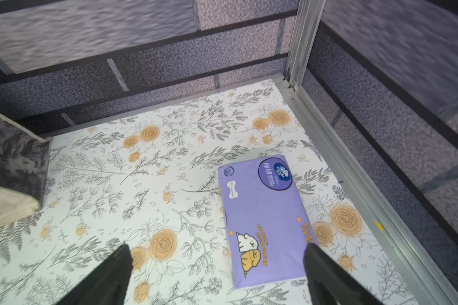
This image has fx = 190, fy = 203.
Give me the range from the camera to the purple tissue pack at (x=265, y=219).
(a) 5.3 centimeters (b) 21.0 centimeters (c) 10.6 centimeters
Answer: (b)
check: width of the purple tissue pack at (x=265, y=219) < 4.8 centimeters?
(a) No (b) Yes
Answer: (a)
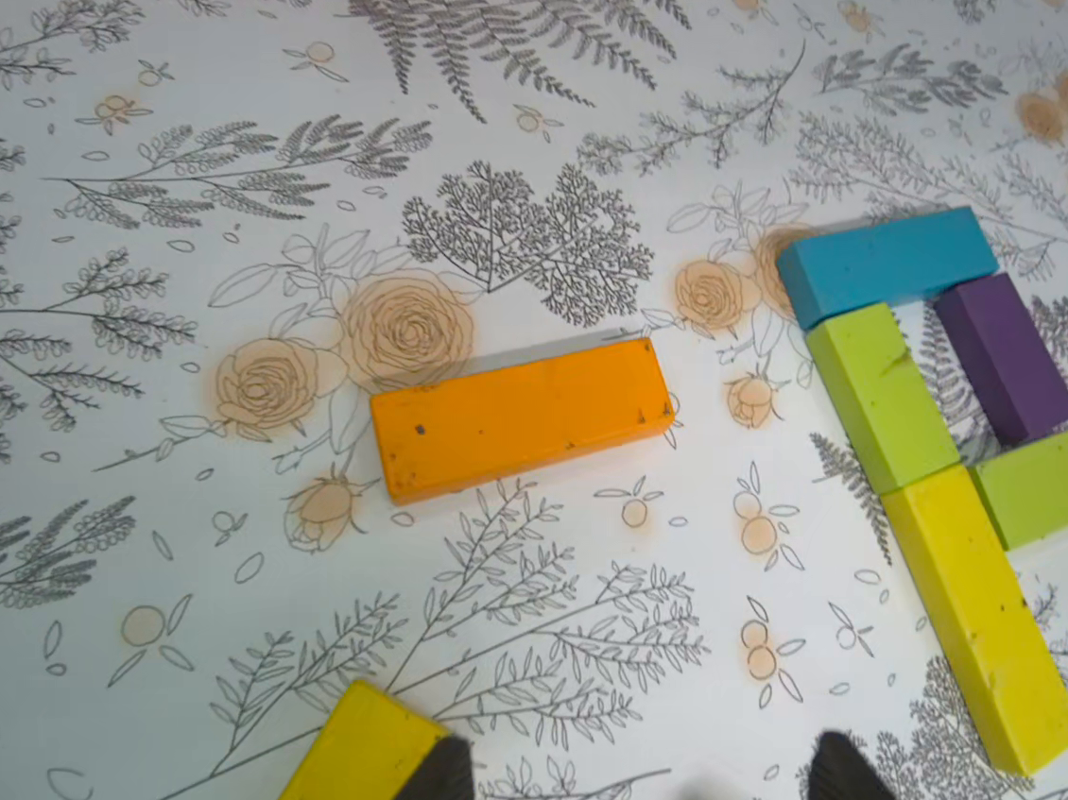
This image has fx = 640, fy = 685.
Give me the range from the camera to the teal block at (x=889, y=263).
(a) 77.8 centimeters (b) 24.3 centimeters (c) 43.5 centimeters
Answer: (b)
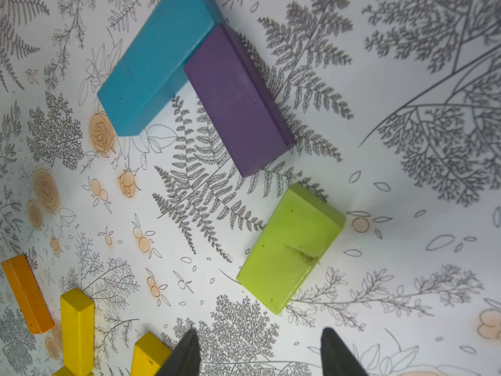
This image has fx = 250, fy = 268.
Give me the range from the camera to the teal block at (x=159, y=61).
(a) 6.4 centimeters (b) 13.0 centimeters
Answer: (b)
